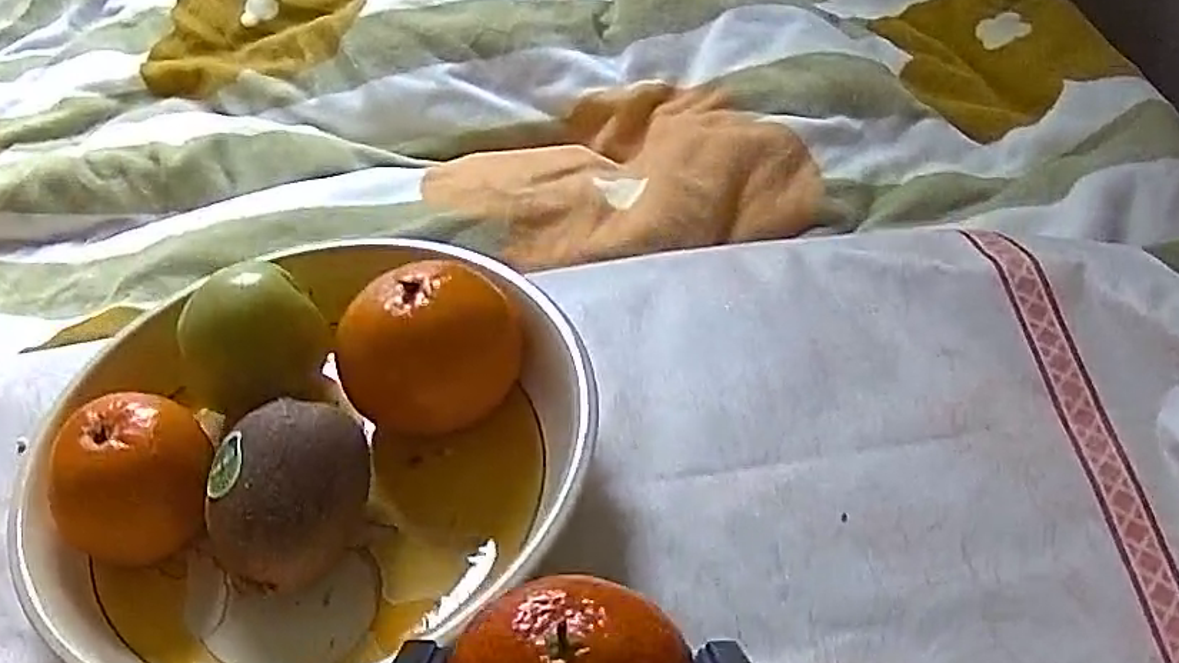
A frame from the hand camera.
<question>The direction from the bowl @ [59, 596] to the green apple @ [257, 337] in the image: down or up?</question>
<answer>up</answer>
<question>To put the mandarin @ [432, 337] where the bowl @ [59, 596] is, should it go right or left in the photo?</question>
<answer>left</answer>
<question>So in this shot, is the bowl @ [59, 596] right or left of the green apple @ [257, 337]?</question>
<answer>left</answer>
<question>Estimate the width of the mandarin @ [432, 337]: is it below 0.1 m? Write 1 for yes and 0 for no.</question>
<answer>1</answer>
